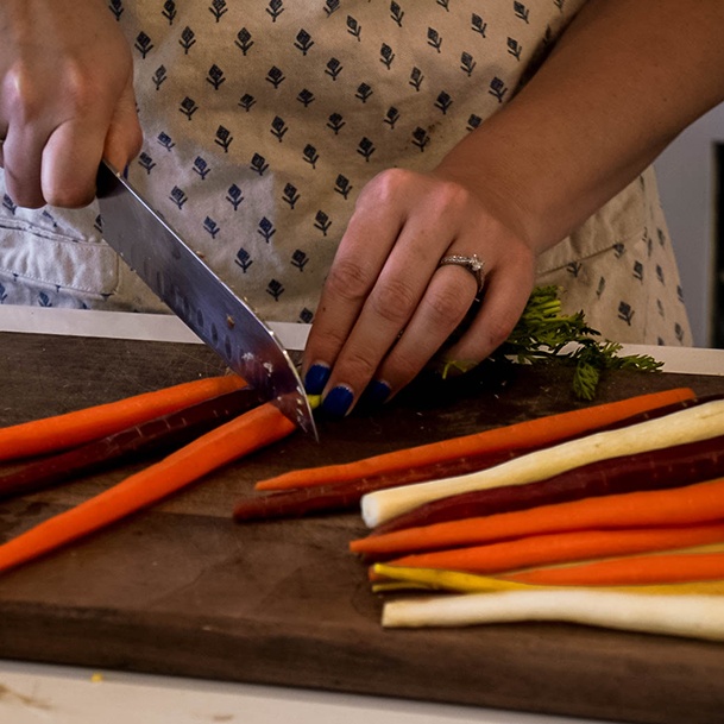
[INFO] the sliced carrot stick near 482,441 distance to camera: 706 millimetres
[INFO] distance between the knife near 200,295 and the sliced carrot stick near 482,441: 139 millimetres
[INFO] distance between the diamond ring near 468,266 and the carrot greens near 566,342: 83 millimetres
[INFO] the diamond ring distance from viewpoint: 730 millimetres
